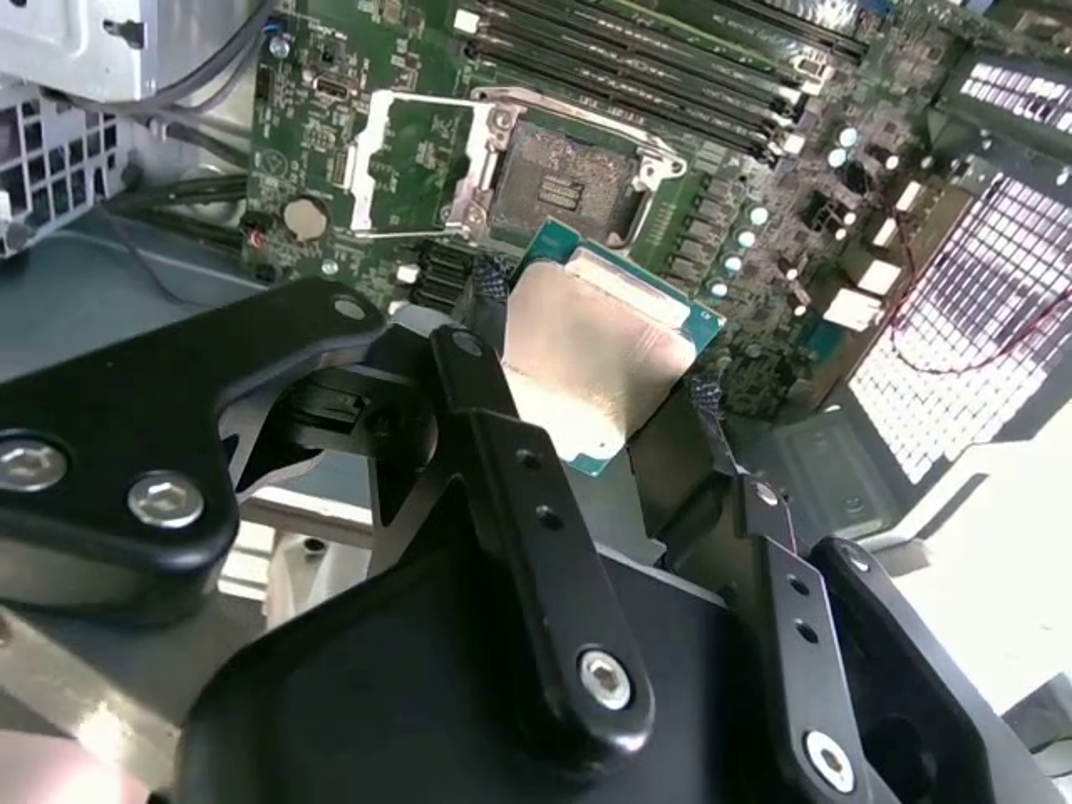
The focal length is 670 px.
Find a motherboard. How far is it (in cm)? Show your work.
Position in the image: (716, 141)
Opposite edges: (248, 210), (881, 210)
Apparent size = 881 − 248 = 633 px
Actual size ≈ 30.4 cm
Depth = focal length × actual size / apparent size = 670 × 30.4 / 633 = 32.2 cm
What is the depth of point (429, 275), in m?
0.34
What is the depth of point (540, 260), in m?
0.14
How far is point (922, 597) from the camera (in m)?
0.26
